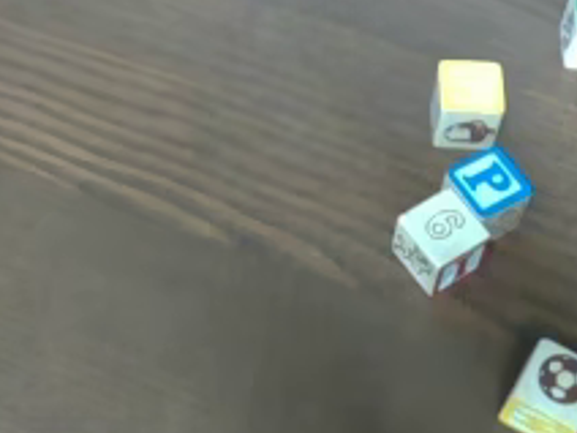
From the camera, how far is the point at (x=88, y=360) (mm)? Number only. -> 382
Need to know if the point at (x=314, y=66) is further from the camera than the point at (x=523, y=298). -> Yes.
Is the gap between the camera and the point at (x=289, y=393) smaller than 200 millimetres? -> No.
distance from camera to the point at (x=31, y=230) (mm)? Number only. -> 416
